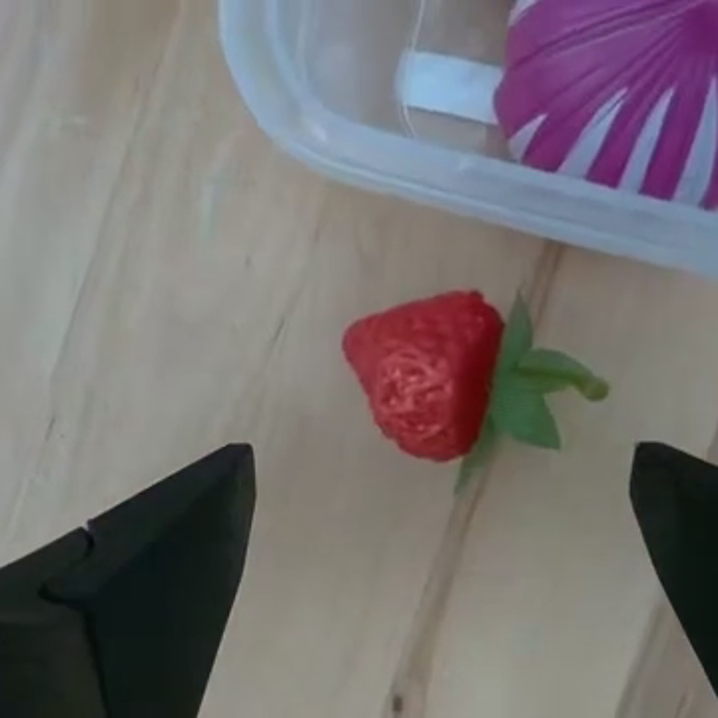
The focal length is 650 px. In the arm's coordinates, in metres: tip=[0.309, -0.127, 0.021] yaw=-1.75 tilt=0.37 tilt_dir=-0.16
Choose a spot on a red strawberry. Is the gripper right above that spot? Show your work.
Red strawberry: at (421, 348)
Going straight down, the gripper lands at: (445, 469)
Error right in the image ≈ -0.004 m
Error up in the image ≈ 0.022 m
Image right, in the arm's axes = (cos(yaw), sin(yaw)) = (cos(-1.75), sin(-1.75)) = (-0.178, -0.984)
Image up, in the arm's axes = (-sin(yaw), cos(yaw)) = (0.984, -0.178)
Move = error right × image right + error up × image up = -0.004 × (-0.178, -0.984) + 0.022 × (0.984, -0.178) = (0.022, 0.000) m
Goal = tip + move = (0.309, -0.127) + (0.022, 0.000) = (0.331, -0.127) m
Distance to move = √(0.022² + 0.000²) = 0.022 m
Lined up (within 0.02 m)? 0.022 ≥ 0.02, so no
